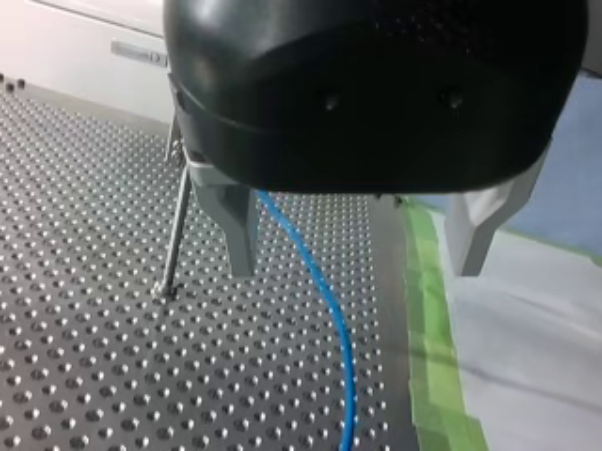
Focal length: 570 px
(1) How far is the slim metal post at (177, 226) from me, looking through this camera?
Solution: The distance from the camera to the slim metal post at (177, 226) is 416 mm.
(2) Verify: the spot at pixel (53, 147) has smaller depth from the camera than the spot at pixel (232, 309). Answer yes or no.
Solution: no
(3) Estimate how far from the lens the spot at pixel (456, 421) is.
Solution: Seen from the camera, the spot at pixel (456, 421) lies at a depth of 393 mm.
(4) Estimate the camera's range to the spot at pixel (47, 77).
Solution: The camera depth at the spot at pixel (47, 77) is 1253 mm.
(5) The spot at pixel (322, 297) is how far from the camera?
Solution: In camera coordinates, the spot at pixel (322, 297) has a depth of 492 mm.
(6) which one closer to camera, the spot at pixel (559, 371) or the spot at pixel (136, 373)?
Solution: From the camera's viewpoint, the closer of the spot at pixel (559, 371) and the spot at pixel (136, 373) is the spot at pixel (136, 373).
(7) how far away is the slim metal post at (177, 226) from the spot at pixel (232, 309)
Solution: The straight-line distance between the spot at pixel (232, 309) and the slim metal post at (177, 226) is 78 mm.
